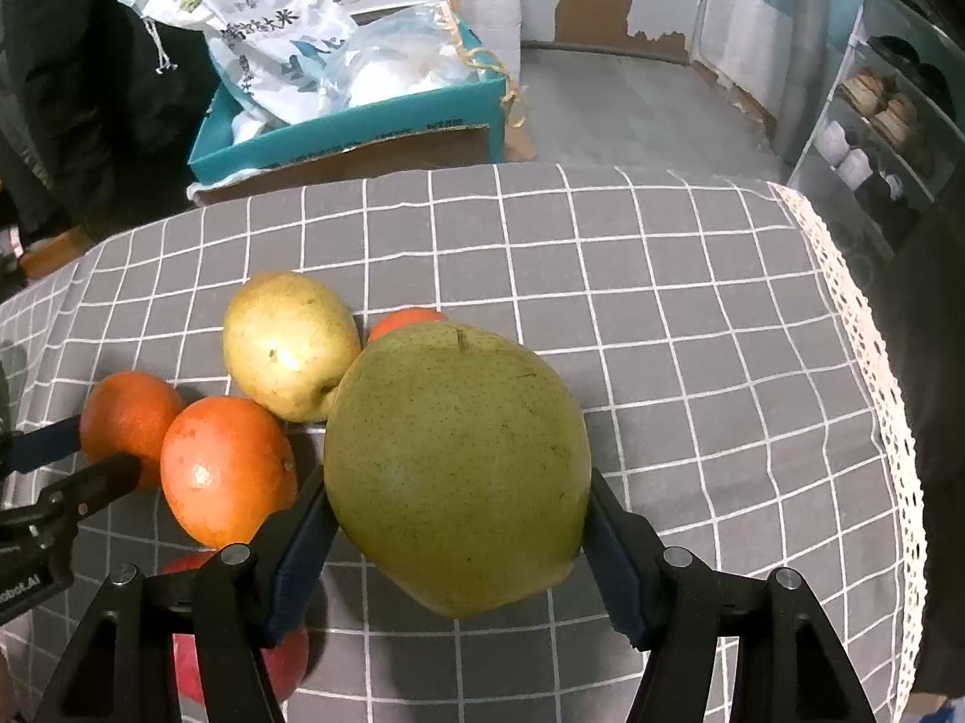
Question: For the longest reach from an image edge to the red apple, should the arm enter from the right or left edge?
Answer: Right

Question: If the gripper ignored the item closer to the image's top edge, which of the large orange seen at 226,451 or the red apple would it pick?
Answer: The red apple

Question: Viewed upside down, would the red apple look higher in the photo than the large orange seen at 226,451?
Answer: Yes

